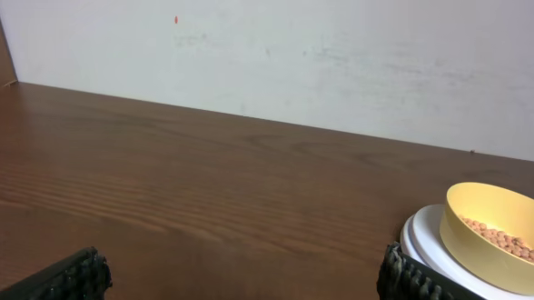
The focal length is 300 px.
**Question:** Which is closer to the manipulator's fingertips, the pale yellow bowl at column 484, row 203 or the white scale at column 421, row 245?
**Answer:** The white scale.

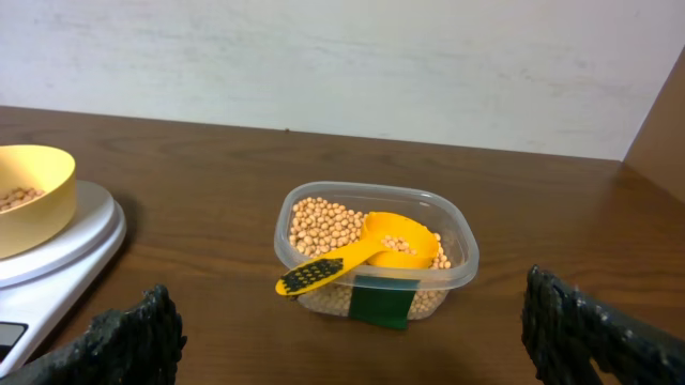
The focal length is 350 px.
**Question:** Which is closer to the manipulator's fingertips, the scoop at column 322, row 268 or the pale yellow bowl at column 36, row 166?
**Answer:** The scoop.

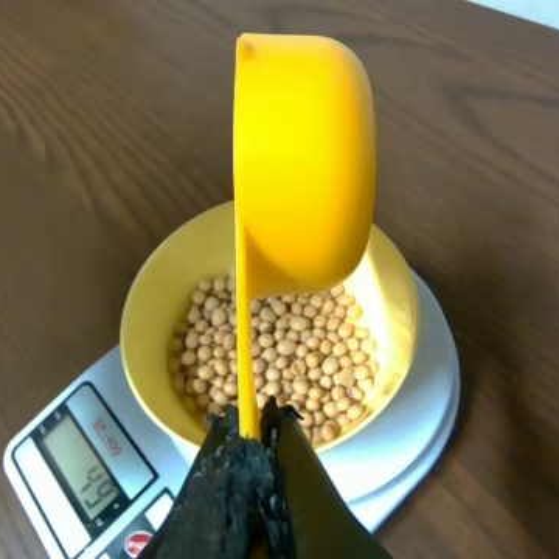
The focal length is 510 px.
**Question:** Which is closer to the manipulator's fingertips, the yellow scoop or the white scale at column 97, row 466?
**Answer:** The yellow scoop.

